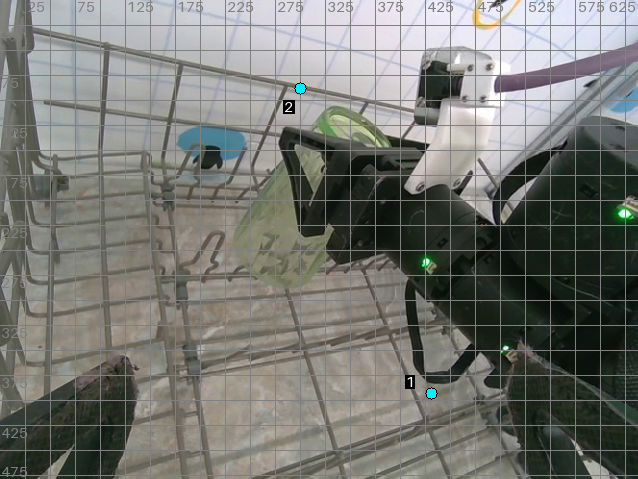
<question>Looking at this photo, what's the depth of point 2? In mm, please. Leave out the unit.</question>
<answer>460</answer>
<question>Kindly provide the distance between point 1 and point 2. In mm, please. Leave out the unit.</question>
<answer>390</answer>
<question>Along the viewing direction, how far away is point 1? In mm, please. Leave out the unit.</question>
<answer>457</answer>
